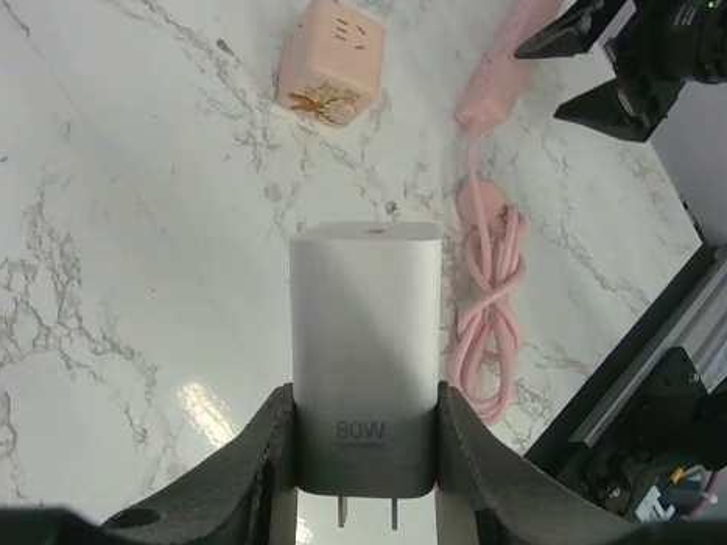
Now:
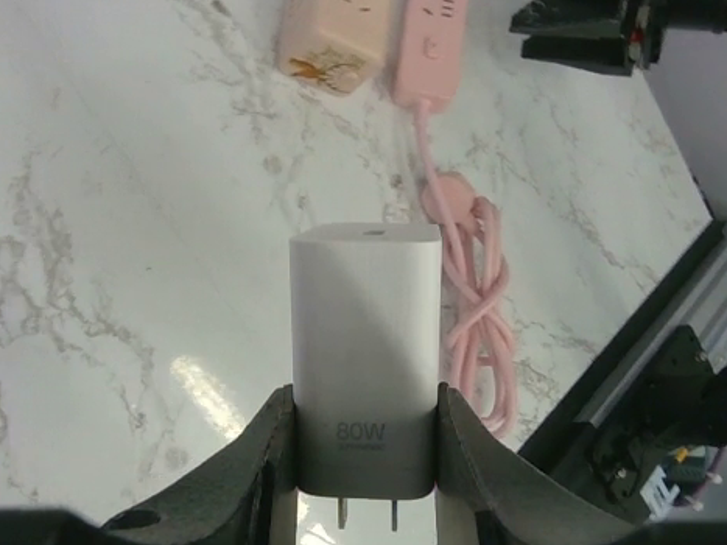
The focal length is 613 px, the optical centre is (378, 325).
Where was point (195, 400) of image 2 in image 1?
[196, 417]
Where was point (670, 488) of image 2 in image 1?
[666, 508]
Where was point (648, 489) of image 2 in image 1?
[643, 509]
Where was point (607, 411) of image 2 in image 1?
[601, 431]
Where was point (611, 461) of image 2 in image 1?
[605, 480]
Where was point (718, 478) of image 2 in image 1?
[714, 498]
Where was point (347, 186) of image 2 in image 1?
[344, 212]
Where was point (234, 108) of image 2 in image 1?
[236, 139]
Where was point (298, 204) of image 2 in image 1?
[296, 229]
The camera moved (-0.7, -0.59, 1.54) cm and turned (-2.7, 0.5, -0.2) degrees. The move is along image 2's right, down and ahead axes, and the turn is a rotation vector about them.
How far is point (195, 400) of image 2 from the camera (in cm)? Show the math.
Same point in image 1: (196, 417)
Lens distortion: small
Corrected for the turn = (196, 417) rotated by (2.7, -0.5, 0.2) degrees = (191, 387)
Disparity in y = 387 - 400 = -13 px
Pixels from centre = 387 - 325 = 62 px
Depth = (focal length · move down - pixels from centre · move ahead) / disparity = (613 · (-0.59) - 62 · 1.54) / (-13) = (-361.67 - 95.48) / (-13) = -457.15 / (-13) = 35.2 cm
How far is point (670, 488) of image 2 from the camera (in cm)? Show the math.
Same point in image 1: (666, 508)
Lens distortion: small
Corrected for the turn = (666, 508) rotated by (2.7, -0.5, 0.2) degrees = (655, 477)
Disparity in x = 655 - 670 = -15 px
Pixels from centre = 655 - 378 = 277 px
Depth = (focal length · move right - pixels from centre · move ahead) / disparity = (613 · (-0.7) - 277 · 1.54) / (-15) = (-429.1 - 426.58) / (-15) = -855.68 / (-15) = 57.0 cm
